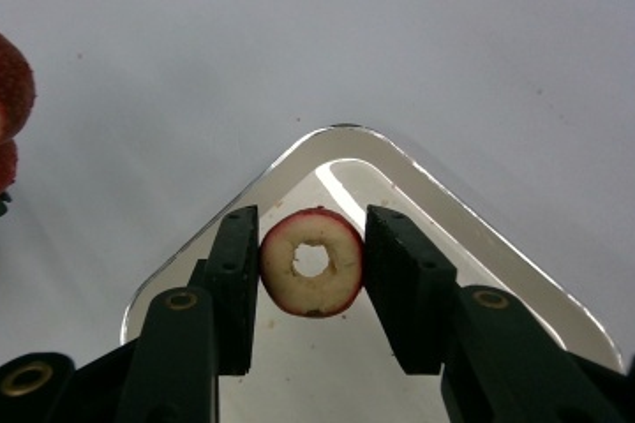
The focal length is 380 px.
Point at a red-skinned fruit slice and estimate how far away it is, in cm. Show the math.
Location: (318, 295)
Opposite edges: (311, 208), (311, 316)
Size in pixels = 316 − 208 = 108 px
Physical size ≈ 2.4 cm
Depth = focal length × physical size / size in pixels = 380 × 2.4 / 108 = 8.4 cm
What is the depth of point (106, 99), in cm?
23.4
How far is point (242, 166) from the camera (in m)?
0.198
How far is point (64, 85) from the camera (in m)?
0.246
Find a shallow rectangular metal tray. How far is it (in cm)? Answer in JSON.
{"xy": [325, 376], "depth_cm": 15.9}
